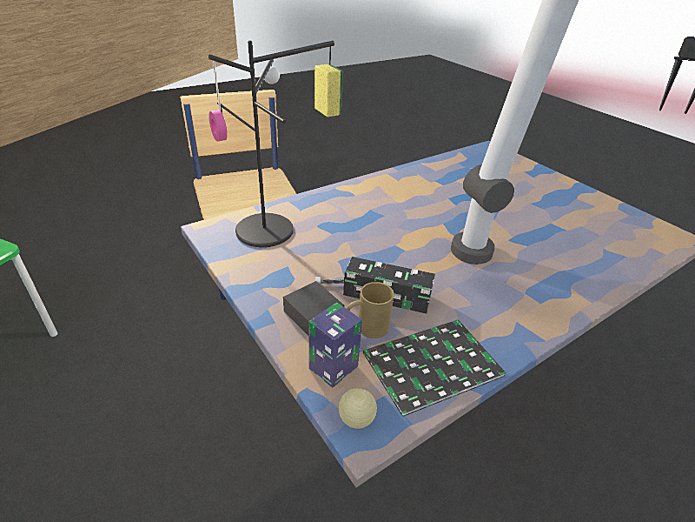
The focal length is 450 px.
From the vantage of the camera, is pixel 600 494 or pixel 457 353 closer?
pixel 457 353

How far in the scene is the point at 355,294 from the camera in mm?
1058

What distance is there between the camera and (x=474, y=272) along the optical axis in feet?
3.817

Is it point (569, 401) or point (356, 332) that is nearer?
point (356, 332)

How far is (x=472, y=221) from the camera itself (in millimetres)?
1150

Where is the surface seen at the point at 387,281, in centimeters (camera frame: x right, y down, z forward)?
(8.8, 4.6, 101.0)

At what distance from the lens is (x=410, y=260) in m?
1.192

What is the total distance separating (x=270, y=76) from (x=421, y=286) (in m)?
0.656

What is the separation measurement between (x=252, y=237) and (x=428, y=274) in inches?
19.17

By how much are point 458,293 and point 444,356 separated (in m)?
0.220

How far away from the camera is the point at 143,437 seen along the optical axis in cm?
161.2

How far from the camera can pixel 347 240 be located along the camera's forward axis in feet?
4.109

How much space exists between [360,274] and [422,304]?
0.506ft

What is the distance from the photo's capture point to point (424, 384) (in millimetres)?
864

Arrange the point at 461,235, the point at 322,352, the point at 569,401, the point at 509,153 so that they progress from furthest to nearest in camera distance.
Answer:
the point at 569,401 > the point at 461,235 > the point at 509,153 > the point at 322,352

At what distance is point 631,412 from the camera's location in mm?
1787

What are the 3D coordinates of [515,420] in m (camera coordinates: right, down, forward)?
(0.645, 0.612, 1.735)
